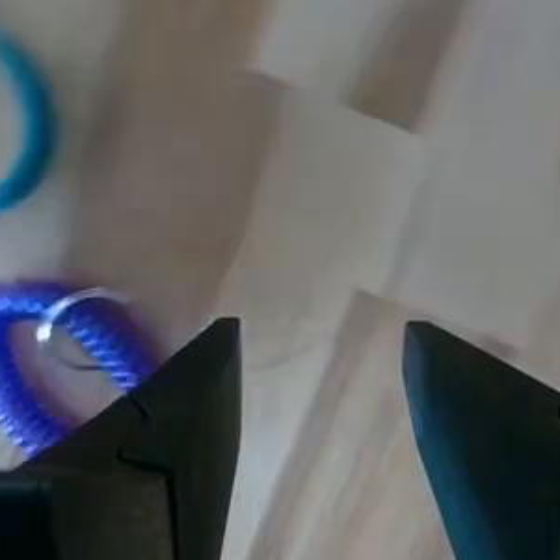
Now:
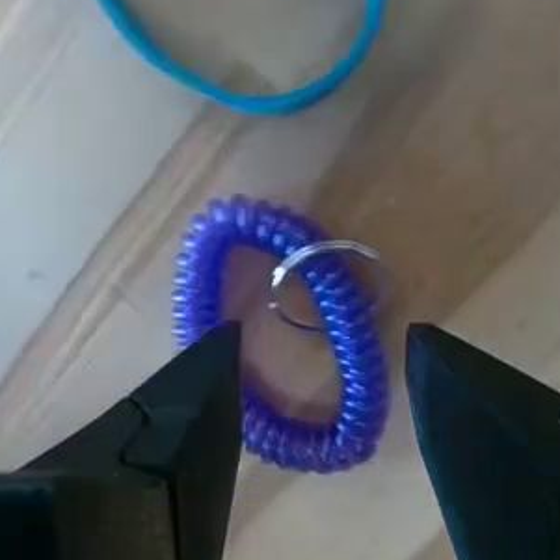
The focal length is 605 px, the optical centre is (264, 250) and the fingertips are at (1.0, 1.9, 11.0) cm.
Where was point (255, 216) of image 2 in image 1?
[18, 292]
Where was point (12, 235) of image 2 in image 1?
out of view
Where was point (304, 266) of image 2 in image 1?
[62, 319]
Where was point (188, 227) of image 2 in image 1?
out of view
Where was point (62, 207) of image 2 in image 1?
out of view
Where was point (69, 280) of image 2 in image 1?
out of view
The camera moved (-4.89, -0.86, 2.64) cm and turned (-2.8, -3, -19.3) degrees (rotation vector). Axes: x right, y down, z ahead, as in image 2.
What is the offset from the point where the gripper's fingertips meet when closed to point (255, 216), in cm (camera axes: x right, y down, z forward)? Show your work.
Same point in image 1: (18, 292)
Lens distortion: small
Without the rotation = (18, 292) rotated by (2.8, 3, 19.3) degrees = (58, 186)
Shift in x = 58 - 255 = -197 px
Pixels from centre = 58 - 264 = -206 px
Depth = (focal length * move right - pixels from centre * move ahead) / shift = (605 * (-4.89) - (-206) * 2.64) / (-197) = (-2958.45 - (-543.84)) / (-197) = -2414.61 / (-197) = 12.3 cm
Right of the camera = (x - centre x) * depth / focal length = (255 - 264) * 12.3 / 605 = -0.2 cm
Down from the camera = (y - centre y) * depth / focal length = (216 - 250) * 12.3 / 605 = -0.7 cm
Offset = (right, down, depth) - fingertips = (-0.2, -0.7, 12.3) - (1.0, 1.9, 11.0) = (-1.2, -2.6, 1.3) cm
Would the fingertips close on that exact spot? no
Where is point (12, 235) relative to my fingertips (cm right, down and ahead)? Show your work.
Same point in image 1: out of view, so can't triangulate
Depth by eye ~ 13.2 cm
Right of the camera = (x - centre x) * depth / focal length = (12 - 264) * 13.2 / 605 = -5.5 cm
Down from the camera = (y - centre y) * depth / focal length = (235 - 250) * 13.2 / 605 = -0.3 cm
Offset = (right, down, depth) - fingertips = (-5.5, -0.3, 13.2) - (1.0, 1.9, 11.0) = (-6.5, -2.2, 2.2) cm
Would the fingertips close on that exact spot? no
